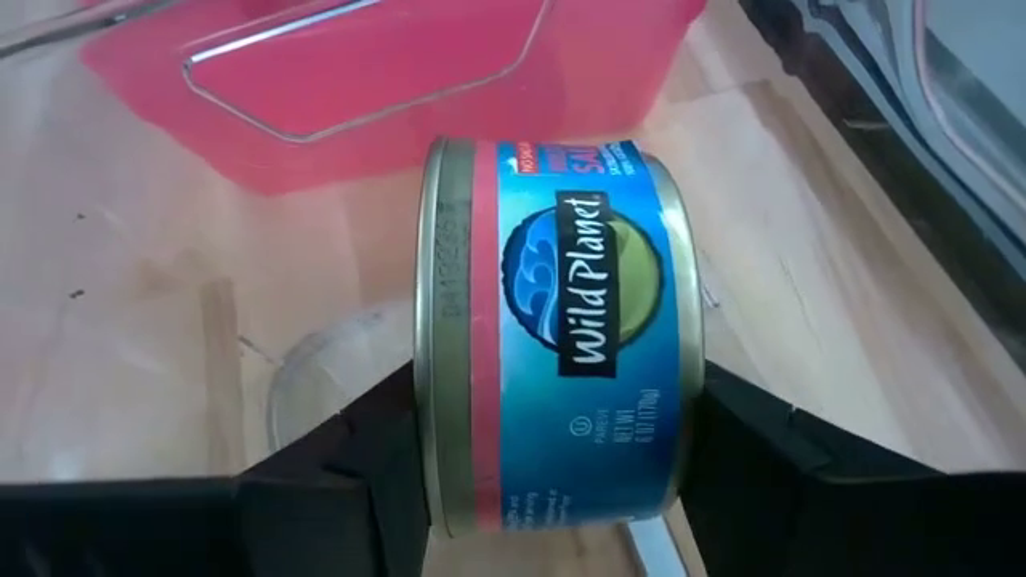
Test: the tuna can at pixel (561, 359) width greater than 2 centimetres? Yep.
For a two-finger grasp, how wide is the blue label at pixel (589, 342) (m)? 0.027 metres.
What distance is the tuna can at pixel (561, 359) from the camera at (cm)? 7.9 centimetres.
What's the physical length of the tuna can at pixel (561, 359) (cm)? 6.7 centimetres.
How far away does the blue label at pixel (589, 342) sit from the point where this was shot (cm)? 7.9 centimetres.
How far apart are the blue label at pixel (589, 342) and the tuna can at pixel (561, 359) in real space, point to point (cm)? 0.5 centimetres.
